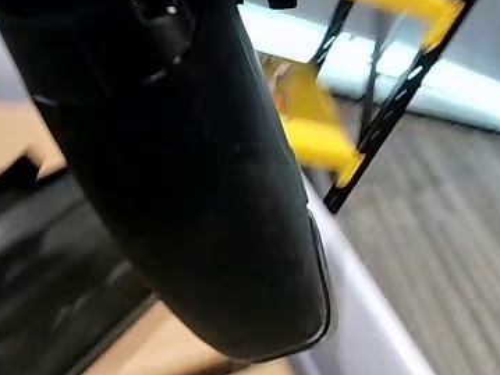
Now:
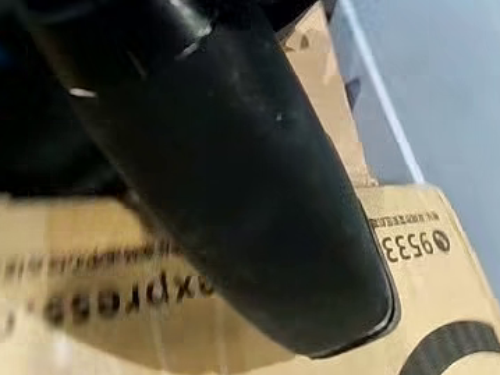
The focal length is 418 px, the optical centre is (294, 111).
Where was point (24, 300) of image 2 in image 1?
out of view
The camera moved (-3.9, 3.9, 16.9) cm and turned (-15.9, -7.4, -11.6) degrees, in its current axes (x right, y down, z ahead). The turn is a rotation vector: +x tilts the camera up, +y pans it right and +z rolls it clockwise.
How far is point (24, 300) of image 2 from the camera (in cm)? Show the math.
Same point in image 1: out of view, so can't triangulate
Depth by eye ≈ 7.7 cm
